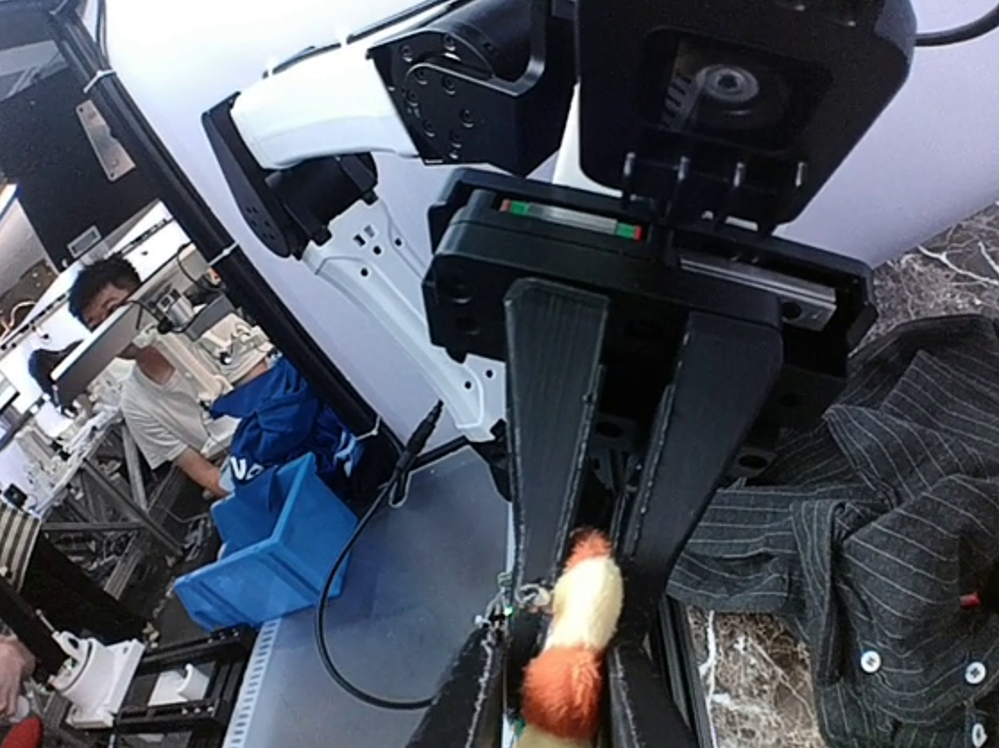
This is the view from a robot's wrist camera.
Find the distance between the garment at 973,457 and the camera. -> 303 mm.
Side offset from my fingertips to the garment at 973,457? -> Right by 249 mm.
